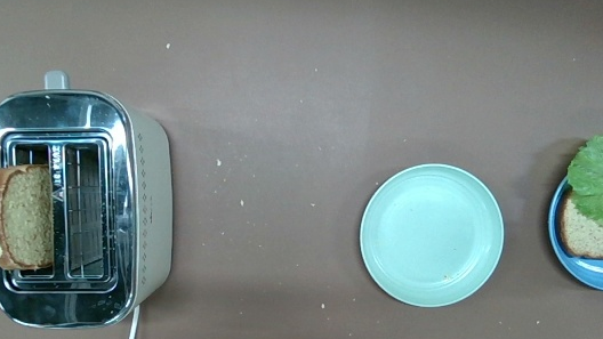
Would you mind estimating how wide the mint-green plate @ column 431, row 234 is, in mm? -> 199 millimetres or so.
